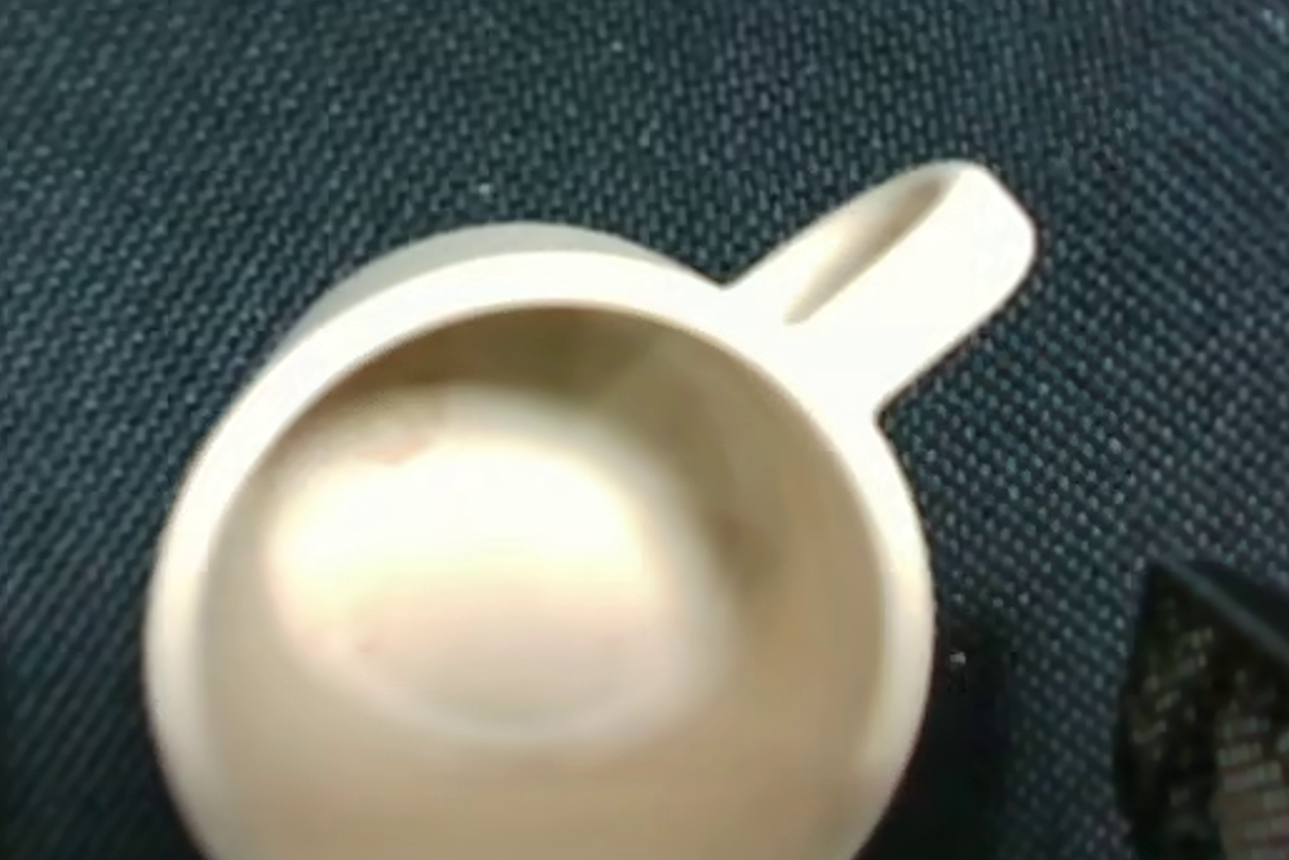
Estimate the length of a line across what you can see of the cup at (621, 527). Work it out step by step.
True span ≈ 5.1 cm
Edges: (166, 527), (919, 527)
Apparent span = 919 − 166 = 753 px
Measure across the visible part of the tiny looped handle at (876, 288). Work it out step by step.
True span ≈ 1.8 cm
Edges: (803, 347), (1003, 188)
Apparent span = √((1003 − 803)² + (347 − 188)²) = 256 px
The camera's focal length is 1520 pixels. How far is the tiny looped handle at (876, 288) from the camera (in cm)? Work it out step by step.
Distance = focal length × true span / apparent span = 1520 × 1.8 / 256 = 10.7 cm
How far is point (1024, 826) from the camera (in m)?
0.14
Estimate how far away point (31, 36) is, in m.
0.14
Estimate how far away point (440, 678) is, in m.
0.14
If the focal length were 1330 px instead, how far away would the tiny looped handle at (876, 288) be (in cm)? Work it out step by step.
Distance = focal length × true span / apparent span = 1330 × 1.8 / 256 = 9.4 cm
